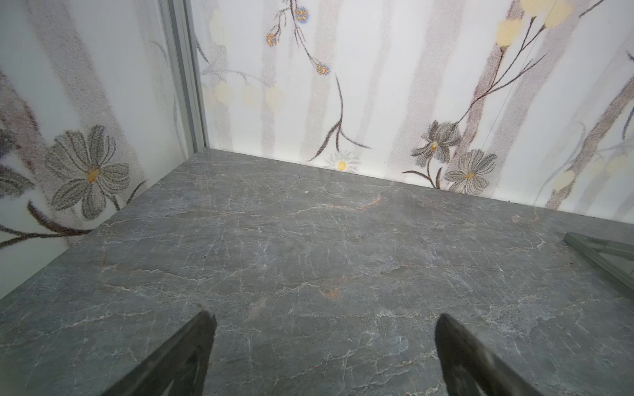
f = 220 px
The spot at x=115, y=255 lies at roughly 8.8 inches from the camera.
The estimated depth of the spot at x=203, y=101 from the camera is 17.3 inches.
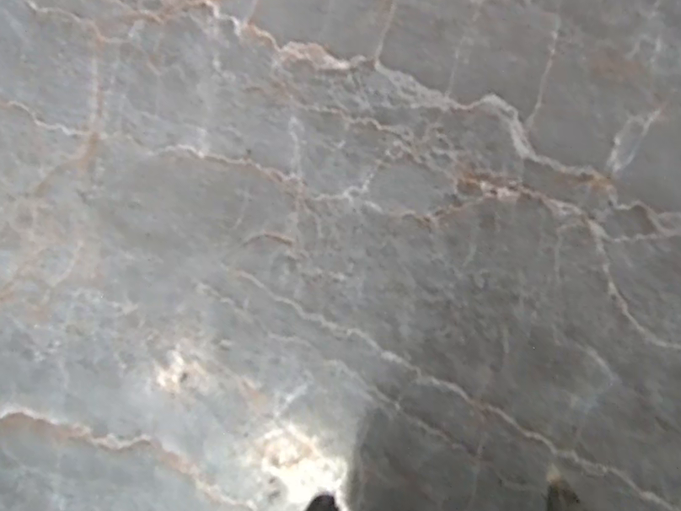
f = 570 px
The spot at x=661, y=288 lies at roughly 3.5 inches from the camera.
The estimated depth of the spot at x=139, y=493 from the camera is 4.7 inches.
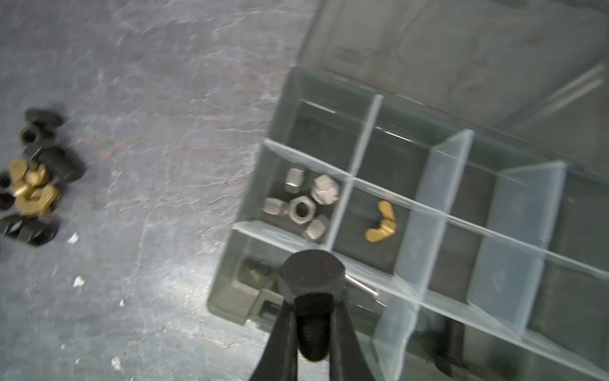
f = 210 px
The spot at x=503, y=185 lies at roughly 8.0 inches from the camera.
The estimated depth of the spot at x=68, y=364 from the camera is 8.4 inches.
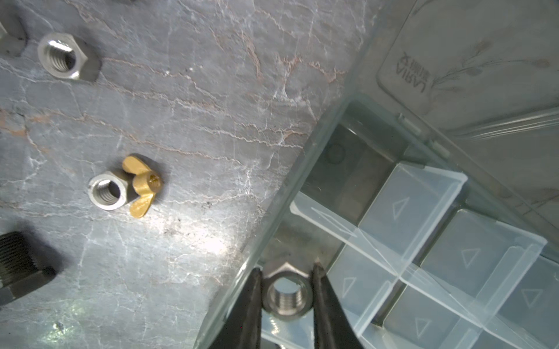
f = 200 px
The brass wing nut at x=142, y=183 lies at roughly 5.1 inches from the camera.
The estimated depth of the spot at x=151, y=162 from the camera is 5.6 inches.
